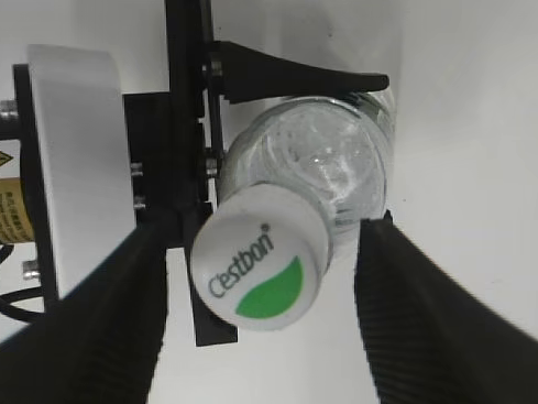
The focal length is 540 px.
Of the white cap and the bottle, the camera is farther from the bottle.
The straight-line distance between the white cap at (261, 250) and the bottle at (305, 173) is 61 mm.
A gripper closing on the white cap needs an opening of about 28 mm.
